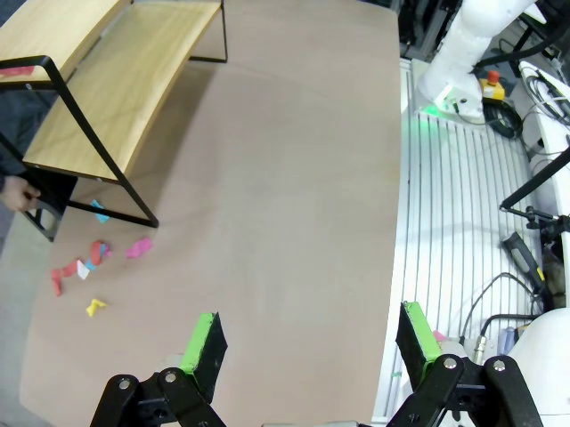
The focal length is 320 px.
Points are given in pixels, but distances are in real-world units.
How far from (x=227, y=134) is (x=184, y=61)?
17.0cm

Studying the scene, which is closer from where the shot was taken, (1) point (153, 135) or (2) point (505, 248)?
(1) point (153, 135)

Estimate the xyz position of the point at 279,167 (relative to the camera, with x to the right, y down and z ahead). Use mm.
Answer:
(-18, -91, 563)

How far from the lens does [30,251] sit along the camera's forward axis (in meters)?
1.295

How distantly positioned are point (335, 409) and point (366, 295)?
185mm

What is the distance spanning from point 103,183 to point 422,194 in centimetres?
69.5

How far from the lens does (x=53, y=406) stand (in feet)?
1.221

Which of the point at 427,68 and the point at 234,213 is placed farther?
the point at 427,68

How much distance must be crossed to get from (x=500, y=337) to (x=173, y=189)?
0.765 meters

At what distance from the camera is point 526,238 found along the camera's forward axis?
27.95 inches

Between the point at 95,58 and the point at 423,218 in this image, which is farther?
the point at 423,218

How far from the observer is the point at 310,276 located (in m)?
0.496

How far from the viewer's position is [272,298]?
1.572 ft

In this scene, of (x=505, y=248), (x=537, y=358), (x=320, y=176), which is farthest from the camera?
(x=505, y=248)

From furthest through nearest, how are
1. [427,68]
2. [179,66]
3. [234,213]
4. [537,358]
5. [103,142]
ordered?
1. [427,68]
2. [234,213]
3. [179,66]
4. [103,142]
5. [537,358]

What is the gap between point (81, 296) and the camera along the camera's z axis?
45.0cm

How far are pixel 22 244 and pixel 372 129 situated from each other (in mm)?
1757

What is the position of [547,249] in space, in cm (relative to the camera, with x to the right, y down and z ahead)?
(70.9, 8.2, 68.7)

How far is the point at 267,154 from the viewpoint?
22.51 inches

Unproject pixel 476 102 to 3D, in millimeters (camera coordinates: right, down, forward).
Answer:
(553, -346, 802)

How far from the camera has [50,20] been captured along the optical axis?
22.6 centimetres

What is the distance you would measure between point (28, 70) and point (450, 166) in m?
0.874

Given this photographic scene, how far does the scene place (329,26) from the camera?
73.7cm
